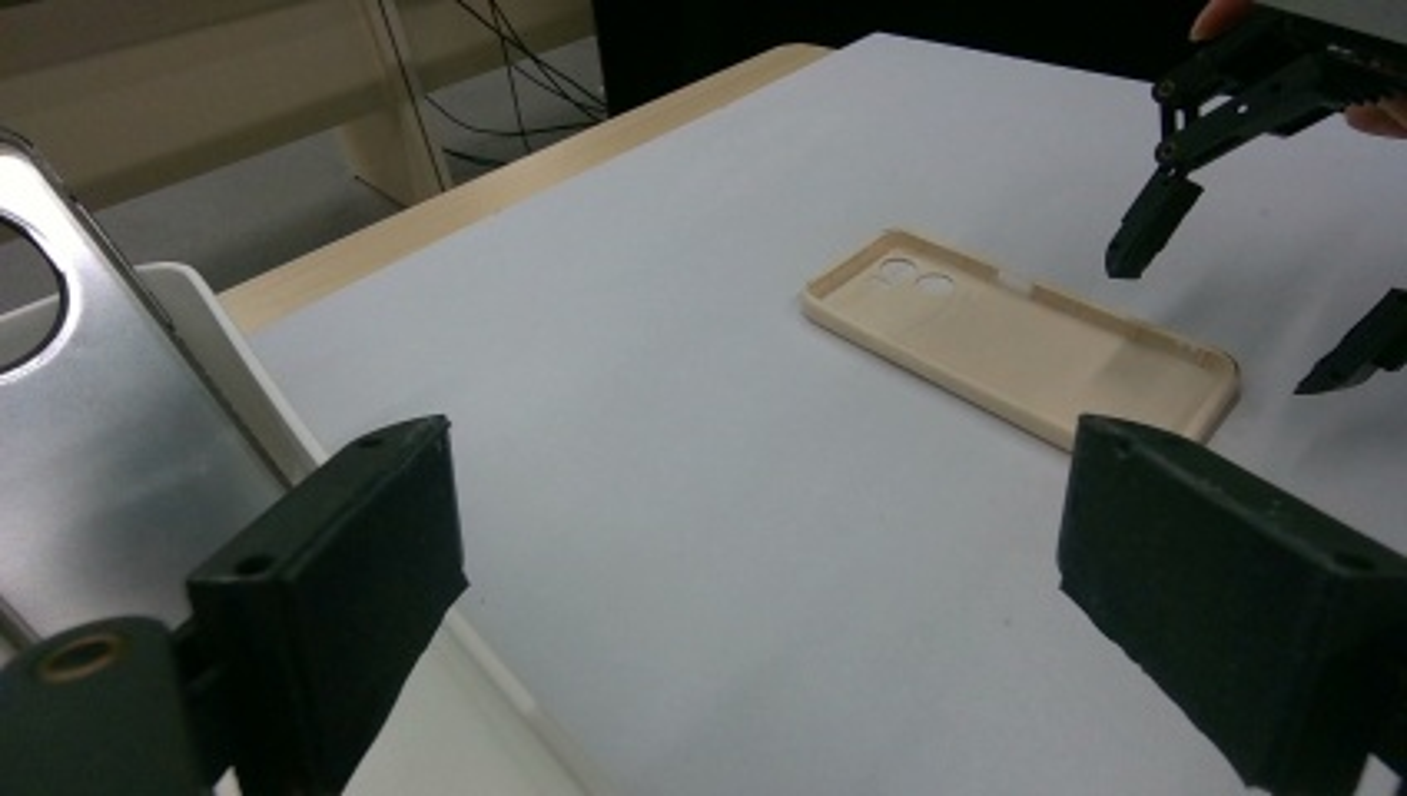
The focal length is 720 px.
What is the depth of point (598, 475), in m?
0.274
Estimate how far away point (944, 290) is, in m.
0.348
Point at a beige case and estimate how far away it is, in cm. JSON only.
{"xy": [1017, 346], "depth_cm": 31.3}
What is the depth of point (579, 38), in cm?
175.6
